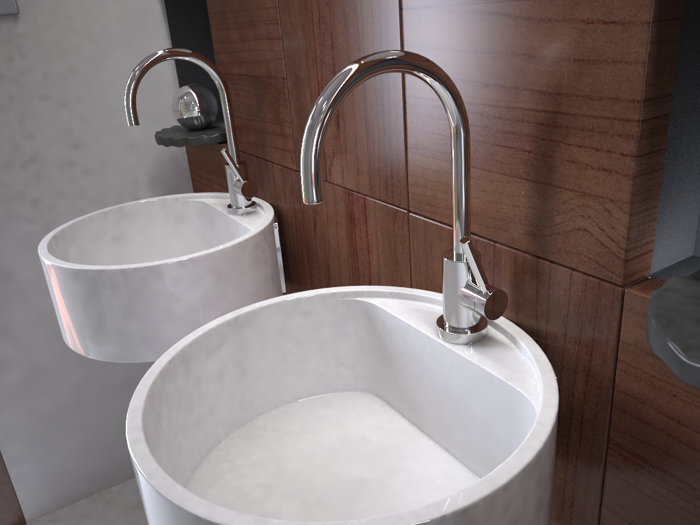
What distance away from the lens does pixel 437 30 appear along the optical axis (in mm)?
659

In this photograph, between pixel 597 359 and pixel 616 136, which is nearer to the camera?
pixel 616 136

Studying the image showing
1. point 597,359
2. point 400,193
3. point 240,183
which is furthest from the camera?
point 240,183

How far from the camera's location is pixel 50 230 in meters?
1.45

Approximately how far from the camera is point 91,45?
1.38m

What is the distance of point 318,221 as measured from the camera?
1025mm

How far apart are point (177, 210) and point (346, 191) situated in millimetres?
527

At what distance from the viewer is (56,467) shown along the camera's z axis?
1.62 meters

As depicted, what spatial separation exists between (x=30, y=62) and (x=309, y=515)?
1185 millimetres

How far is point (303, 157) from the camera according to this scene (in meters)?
0.51

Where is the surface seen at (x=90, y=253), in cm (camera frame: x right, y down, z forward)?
(-52, -2, 121)

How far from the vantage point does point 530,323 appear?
656 mm

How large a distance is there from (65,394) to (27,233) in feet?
1.45

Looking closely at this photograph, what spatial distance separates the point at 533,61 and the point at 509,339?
29cm

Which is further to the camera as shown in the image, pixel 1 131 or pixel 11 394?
pixel 11 394

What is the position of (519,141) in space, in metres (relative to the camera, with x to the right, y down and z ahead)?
(0.17, -0.12, 0.60)

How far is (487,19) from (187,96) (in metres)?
0.90

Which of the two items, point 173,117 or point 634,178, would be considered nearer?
point 634,178

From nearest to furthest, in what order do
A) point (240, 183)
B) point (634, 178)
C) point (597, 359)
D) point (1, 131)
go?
point (634, 178), point (597, 359), point (240, 183), point (1, 131)

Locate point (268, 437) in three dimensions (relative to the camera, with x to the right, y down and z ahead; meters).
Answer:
(-0.10, 0.22, 0.76)

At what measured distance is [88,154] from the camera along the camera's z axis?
145cm

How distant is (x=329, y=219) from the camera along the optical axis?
990mm

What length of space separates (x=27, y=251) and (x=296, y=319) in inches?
37.5
